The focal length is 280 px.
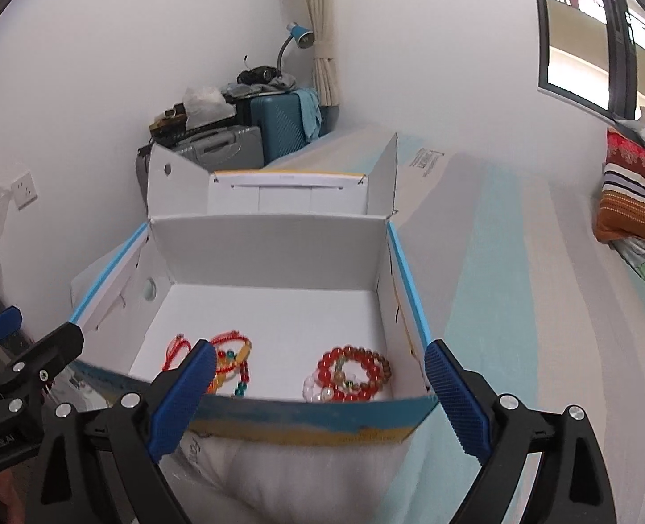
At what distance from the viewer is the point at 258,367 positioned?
295mm

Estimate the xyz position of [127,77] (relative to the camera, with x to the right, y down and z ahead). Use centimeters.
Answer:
(-69.6, -66.5, 62.3)

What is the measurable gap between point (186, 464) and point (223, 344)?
164mm

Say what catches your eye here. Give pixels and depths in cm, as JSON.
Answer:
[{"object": "bed", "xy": [517, 291], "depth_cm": 39.5}]

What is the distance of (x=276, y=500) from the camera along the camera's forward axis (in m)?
0.18

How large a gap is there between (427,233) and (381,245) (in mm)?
249

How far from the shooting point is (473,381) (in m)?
0.07

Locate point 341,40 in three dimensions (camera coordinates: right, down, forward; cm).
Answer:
(9.3, -111.6, 104.7)

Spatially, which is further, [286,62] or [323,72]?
[286,62]

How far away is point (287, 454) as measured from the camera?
0.713ft

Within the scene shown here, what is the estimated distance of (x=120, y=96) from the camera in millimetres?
638

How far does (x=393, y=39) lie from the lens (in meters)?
0.94

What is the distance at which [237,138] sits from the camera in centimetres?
88.6

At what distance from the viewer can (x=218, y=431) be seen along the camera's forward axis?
21.6cm

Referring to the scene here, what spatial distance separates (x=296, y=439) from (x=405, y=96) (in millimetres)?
1350

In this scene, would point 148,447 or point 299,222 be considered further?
point 299,222

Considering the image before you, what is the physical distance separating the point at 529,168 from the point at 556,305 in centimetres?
90.5

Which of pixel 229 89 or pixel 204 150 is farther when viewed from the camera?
pixel 229 89
